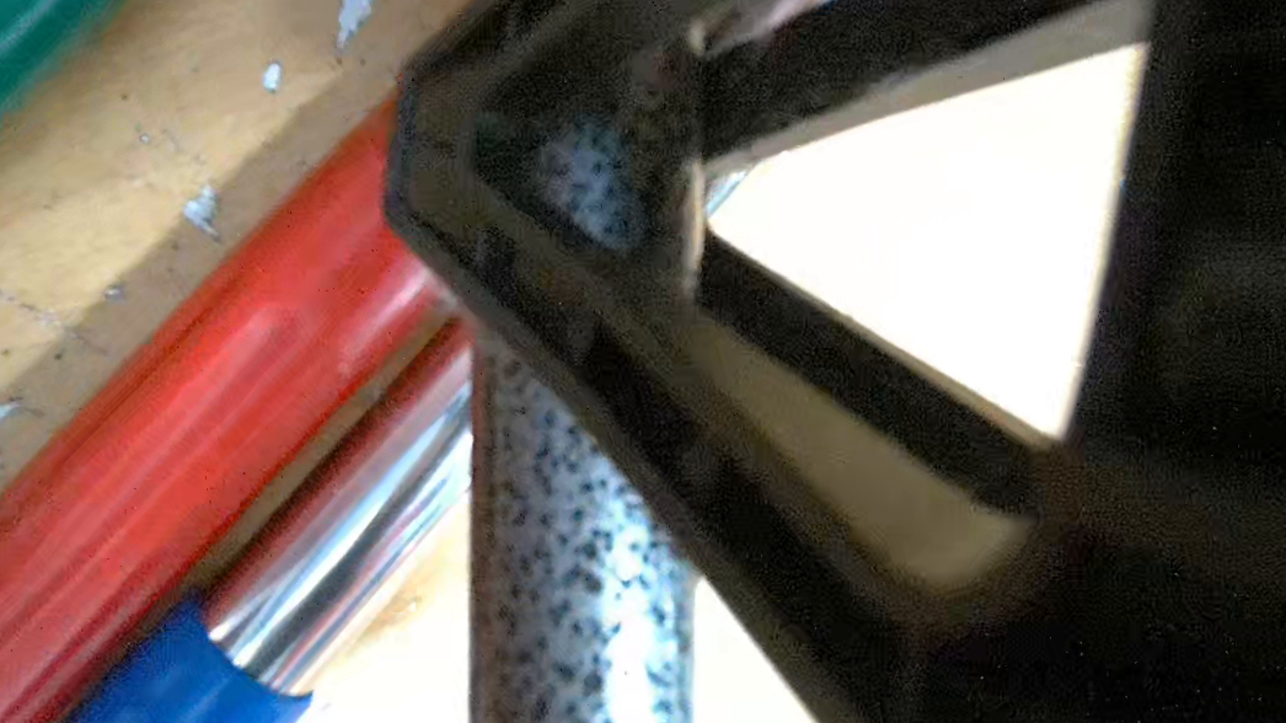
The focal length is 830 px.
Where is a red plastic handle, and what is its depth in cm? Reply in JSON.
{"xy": [105, 521], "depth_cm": 11.5}
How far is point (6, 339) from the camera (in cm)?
12.9
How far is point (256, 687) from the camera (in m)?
0.12
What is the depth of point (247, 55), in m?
0.13
